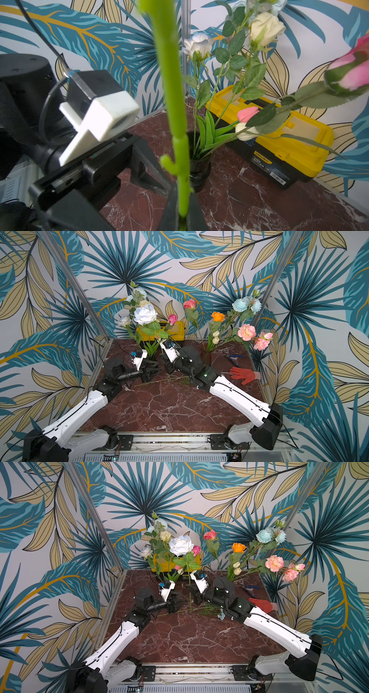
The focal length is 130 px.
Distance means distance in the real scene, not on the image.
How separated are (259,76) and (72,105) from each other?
1.107ft

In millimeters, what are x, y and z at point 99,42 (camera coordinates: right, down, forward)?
(-305, -245, 480)

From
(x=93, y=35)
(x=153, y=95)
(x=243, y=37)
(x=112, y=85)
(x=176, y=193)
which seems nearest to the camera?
(x=176, y=193)

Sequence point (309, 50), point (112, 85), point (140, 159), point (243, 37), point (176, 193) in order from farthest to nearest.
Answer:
point (309, 50) > point (243, 37) > point (140, 159) > point (112, 85) > point (176, 193)

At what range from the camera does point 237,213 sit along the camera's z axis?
380 millimetres

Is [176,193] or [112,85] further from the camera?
[112,85]

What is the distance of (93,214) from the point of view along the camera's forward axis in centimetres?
10.1

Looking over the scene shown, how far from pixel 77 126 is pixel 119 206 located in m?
0.408

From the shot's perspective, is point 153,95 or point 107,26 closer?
point 107,26

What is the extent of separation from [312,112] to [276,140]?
0.179 meters

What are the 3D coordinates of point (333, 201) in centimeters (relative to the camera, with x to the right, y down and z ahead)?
(46.6, 25.2, 39.6)

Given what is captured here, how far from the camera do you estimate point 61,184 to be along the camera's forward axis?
0.110m

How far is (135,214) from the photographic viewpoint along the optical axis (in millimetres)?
384

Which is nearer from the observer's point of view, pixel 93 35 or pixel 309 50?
pixel 309 50

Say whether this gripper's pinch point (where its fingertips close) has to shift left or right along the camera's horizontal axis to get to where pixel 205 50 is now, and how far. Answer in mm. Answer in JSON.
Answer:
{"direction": "right", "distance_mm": 58}

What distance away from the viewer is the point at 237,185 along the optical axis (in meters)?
0.436

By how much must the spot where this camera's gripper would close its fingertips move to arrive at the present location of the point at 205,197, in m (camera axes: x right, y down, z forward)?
(0.078, 0.199, 0.317)

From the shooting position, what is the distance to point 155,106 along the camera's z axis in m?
0.797

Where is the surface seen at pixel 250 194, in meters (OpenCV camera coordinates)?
(0.221, 0.242, 0.415)

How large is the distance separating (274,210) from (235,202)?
0.111 metres

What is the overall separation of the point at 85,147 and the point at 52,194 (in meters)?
0.039

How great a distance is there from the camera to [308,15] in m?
0.343

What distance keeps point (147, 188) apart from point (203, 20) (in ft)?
2.169

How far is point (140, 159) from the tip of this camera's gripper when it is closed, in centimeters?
8.3

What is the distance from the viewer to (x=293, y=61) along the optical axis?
40.4 centimetres

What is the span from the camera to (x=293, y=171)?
0.351m

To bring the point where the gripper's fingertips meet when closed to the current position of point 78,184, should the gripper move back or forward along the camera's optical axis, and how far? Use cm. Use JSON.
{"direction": "forward", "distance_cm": 2.9}
